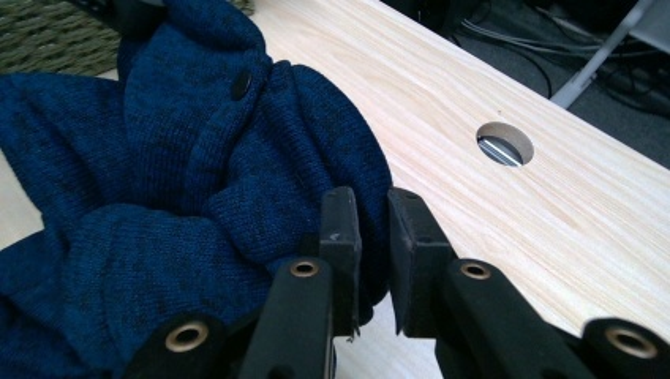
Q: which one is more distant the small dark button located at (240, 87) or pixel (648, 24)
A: Pixel (648, 24).
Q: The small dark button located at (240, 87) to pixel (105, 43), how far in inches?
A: 10.3 in.
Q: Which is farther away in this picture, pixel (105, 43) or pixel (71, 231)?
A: Pixel (105, 43).
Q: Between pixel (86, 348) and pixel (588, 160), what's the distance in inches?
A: 14.0 in.
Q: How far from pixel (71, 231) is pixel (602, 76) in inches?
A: 78.1 in.
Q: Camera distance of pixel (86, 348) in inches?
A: 3.5 in.
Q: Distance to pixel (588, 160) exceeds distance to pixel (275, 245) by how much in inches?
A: 7.8 in.
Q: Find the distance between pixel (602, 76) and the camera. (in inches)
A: 59.9 in.
